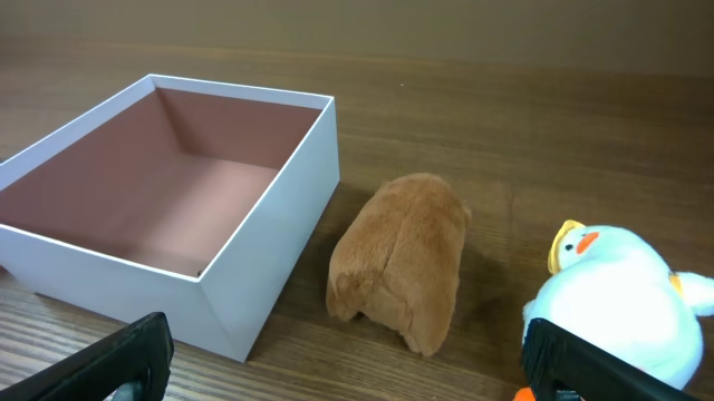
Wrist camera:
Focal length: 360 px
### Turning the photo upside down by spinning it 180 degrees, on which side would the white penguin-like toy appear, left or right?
left

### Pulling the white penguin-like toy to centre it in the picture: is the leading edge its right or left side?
left

